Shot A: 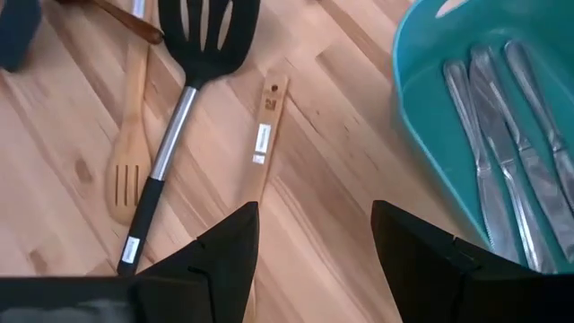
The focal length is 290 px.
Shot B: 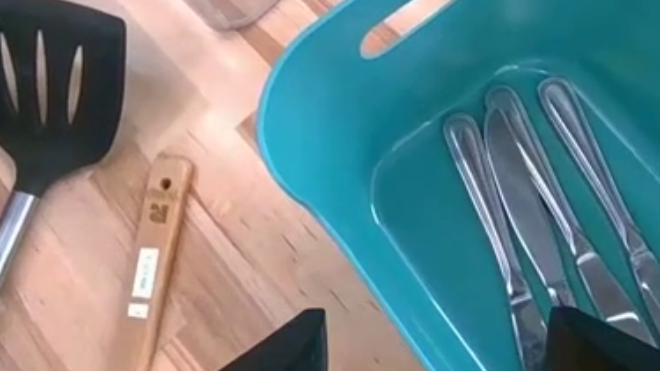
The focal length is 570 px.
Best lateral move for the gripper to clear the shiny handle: right.
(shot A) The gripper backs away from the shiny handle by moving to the left.
